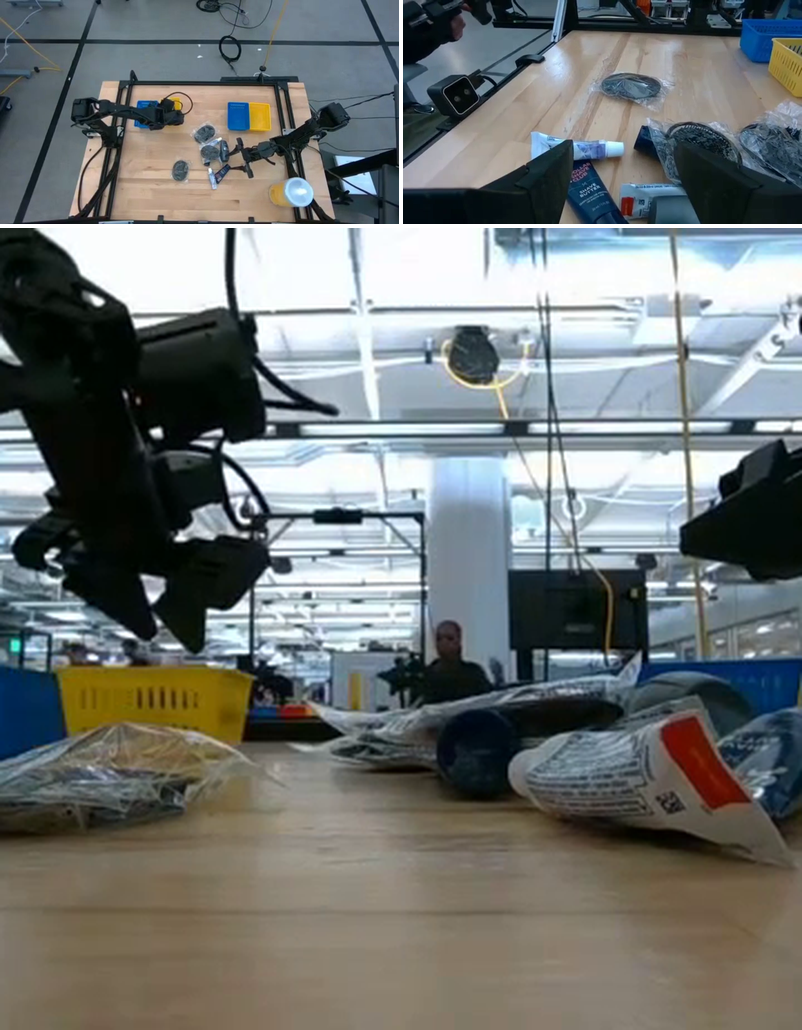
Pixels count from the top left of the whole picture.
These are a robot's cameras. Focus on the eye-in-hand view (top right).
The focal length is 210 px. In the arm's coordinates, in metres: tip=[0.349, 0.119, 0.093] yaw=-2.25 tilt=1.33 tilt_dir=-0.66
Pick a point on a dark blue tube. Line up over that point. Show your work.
Dark blue tube: at (584, 186)
Spot straight below the gripper: (622, 217)
Gap right in the image: about -0.031 m
Gap up in the image: about 0.027 m
Image right, in the arm's axes = (cos(yaw), sin(yaw)) = (cos(-2.25), sin(-2.25)) = (-0.628, -0.778)
Image up, in the arm's axes = (-sin(yaw), cos(yaw)) = (0.778, -0.628)
Move = gap right * image right + gap up * image up = -0.031 * (-0.628, -0.778) + 0.027 * (0.778, -0.628) = (0.040, 0.007) m
Target = tip + move = (0.349, 0.119) + (0.040, 0.007) = (0.389, 0.126) m
Distance to move = sqrt(0.040^2 + 0.007^2) = 0.041 m
Lined up before moving (within 0.02 m)? 0.041 >= 0.02, so no
